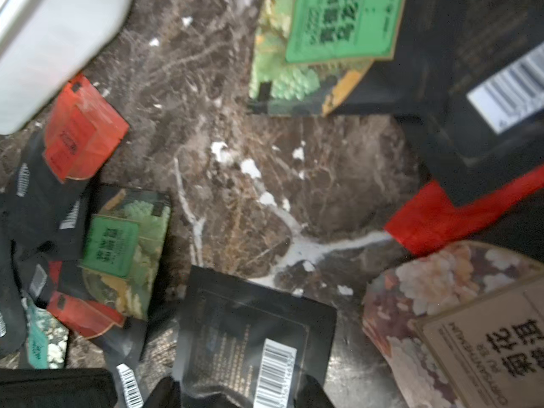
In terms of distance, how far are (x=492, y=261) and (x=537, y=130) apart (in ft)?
0.14

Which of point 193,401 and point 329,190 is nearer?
point 329,190

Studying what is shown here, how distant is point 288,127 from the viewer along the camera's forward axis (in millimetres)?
154

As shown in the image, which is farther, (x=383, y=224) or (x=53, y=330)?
(x=53, y=330)

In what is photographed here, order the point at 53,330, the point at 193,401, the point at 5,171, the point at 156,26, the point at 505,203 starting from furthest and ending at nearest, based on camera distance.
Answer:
the point at 5,171 → the point at 53,330 → the point at 156,26 → the point at 193,401 → the point at 505,203

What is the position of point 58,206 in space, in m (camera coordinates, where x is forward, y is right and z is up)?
(0.203, -0.168, -0.001)

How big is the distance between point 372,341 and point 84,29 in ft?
0.80

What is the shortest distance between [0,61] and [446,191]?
10.39 inches

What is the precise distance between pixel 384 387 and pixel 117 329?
16.0 centimetres

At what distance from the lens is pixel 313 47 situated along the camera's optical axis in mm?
144

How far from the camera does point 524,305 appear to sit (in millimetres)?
108

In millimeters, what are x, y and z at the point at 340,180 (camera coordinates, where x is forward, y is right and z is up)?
(142, 31, 10)

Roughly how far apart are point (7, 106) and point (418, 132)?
0.967 ft

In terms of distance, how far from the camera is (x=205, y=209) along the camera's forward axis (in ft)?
0.56

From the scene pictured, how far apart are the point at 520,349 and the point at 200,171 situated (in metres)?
0.16

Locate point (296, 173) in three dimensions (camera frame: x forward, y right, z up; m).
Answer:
(0.150, 0.011, 0.014)

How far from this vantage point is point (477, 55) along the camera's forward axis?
11.8 cm

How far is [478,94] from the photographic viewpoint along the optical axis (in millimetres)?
116

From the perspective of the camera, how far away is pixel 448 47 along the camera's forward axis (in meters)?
0.12

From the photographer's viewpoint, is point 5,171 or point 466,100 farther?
point 5,171

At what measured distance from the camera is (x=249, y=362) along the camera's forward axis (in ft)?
0.50

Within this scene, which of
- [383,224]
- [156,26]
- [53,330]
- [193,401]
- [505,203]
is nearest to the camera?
[505,203]

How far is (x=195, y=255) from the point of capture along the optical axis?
17.2 cm
